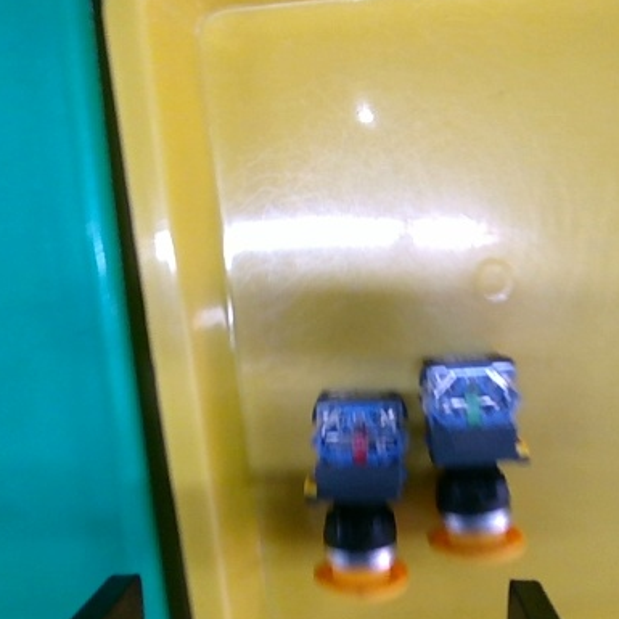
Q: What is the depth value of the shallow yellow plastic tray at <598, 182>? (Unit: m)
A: The distance from the camera to the shallow yellow plastic tray at <598, 182> is 0.249 m.
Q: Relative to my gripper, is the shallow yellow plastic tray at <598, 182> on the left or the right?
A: Relative to the gripper, the shallow yellow plastic tray at <598, 182> is on the right.
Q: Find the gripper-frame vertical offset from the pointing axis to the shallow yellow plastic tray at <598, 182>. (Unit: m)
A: In the end effector frame, the vertical misalignment between the approach axis and the shallow yellow plastic tray at <598, 182> is 0.124 m up.
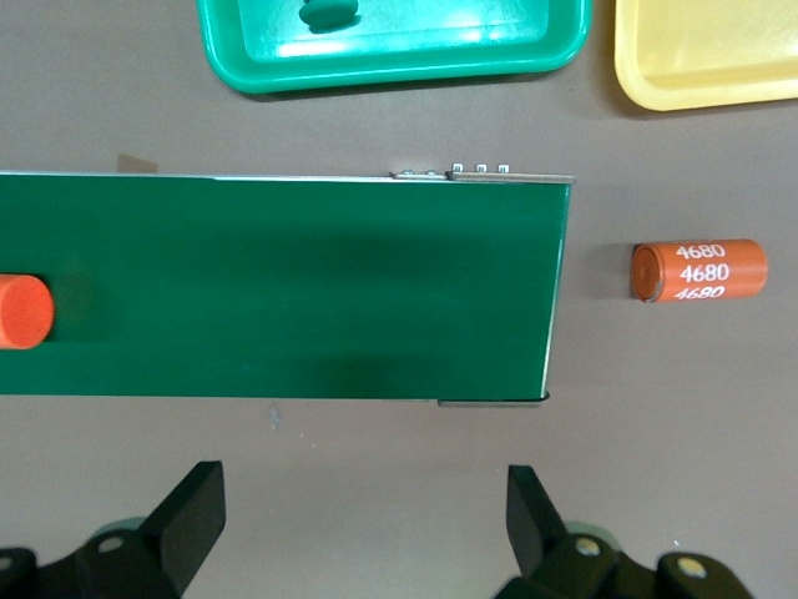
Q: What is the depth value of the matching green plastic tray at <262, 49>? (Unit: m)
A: The distance from the camera to the matching green plastic tray at <262, 49> is 0.333 m.
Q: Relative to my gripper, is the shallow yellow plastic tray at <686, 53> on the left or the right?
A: Relative to the gripper, the shallow yellow plastic tray at <686, 53> is on the right.
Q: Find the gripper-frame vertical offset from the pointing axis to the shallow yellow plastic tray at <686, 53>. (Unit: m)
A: In the end effector frame, the vertical misalignment between the approach axis and the shallow yellow plastic tray at <686, 53> is 0.214 m up.
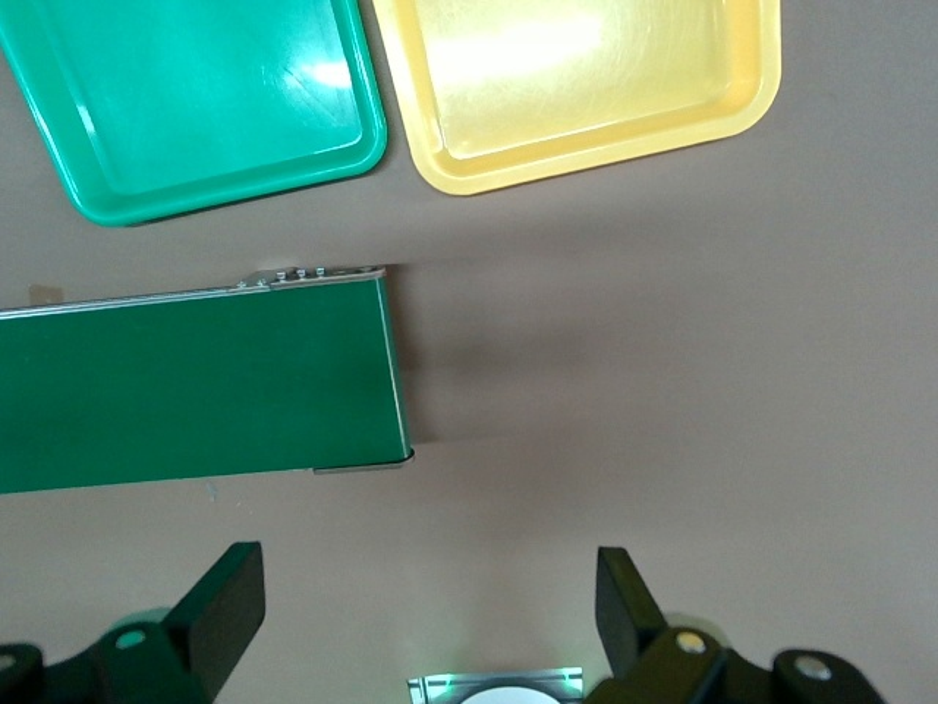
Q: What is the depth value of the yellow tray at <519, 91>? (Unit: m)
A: The distance from the camera to the yellow tray at <519, 91> is 0.421 m.
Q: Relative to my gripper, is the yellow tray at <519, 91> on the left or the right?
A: Relative to the gripper, the yellow tray at <519, 91> is on the right.
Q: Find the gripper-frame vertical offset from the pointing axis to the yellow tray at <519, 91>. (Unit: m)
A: In the end effector frame, the vertical misalignment between the approach axis and the yellow tray at <519, 91> is 0.224 m up.
